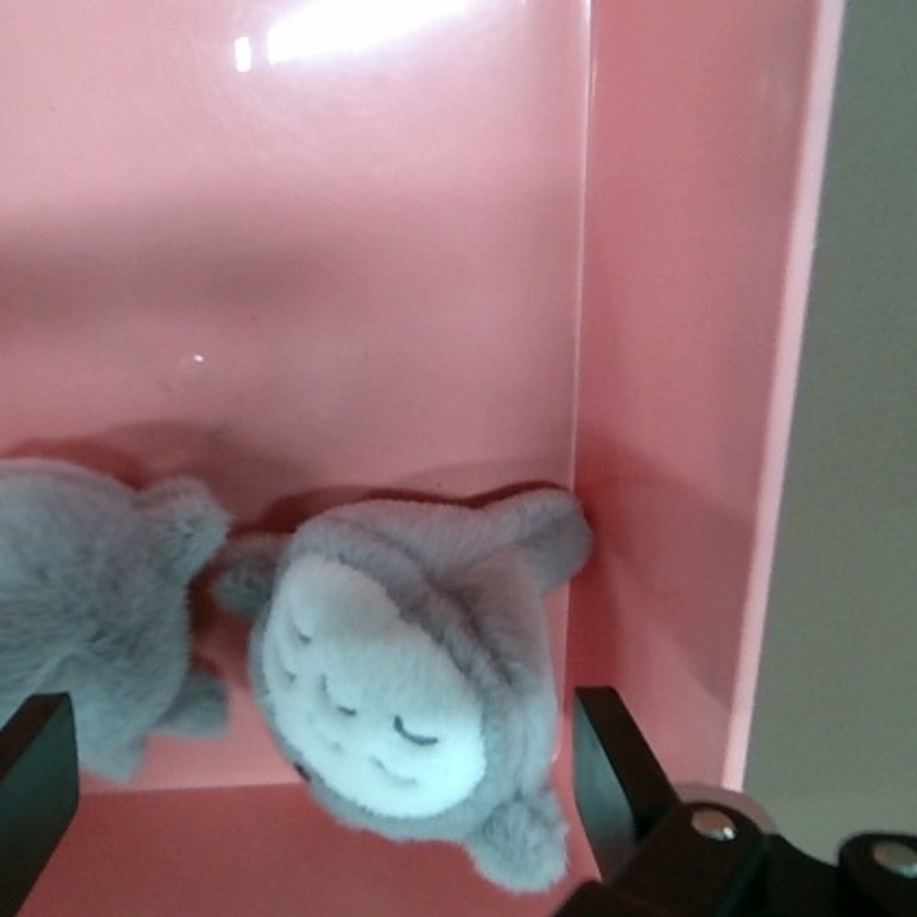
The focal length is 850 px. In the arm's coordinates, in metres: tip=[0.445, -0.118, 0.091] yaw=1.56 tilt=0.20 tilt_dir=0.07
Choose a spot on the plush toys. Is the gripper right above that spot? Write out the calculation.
Plush toys: at (397, 678)
Going straight down, the gripper lands at: (330, 589)
Offset right in the image ≈ 0.015 m
Offset up in the image ≈ -0.015 m
Image right, in the arm's axes = (cos(yaw), sin(yaw)) = (cos(1.56), sin(1.56)) = (0.011, 1.000)
Image up, in the arm's axes = (-sin(yaw), cos(yaw)) = (-1.000, 0.011)
Move = offset right × image right + offset up × image up = 0.015 × (0.011, 1.000) + (-0.015) × (-1.000, 0.011) = (0.015, 0.015) m
Goal = tip + move = (0.445, -0.118) + (0.015, 0.015) = (0.460, -0.103) m
Distance to move = √(0.015² + 0.015²) = 0.021 m
Lined up (within 0.02 m)? 0.021 ≥ 0.02, so no
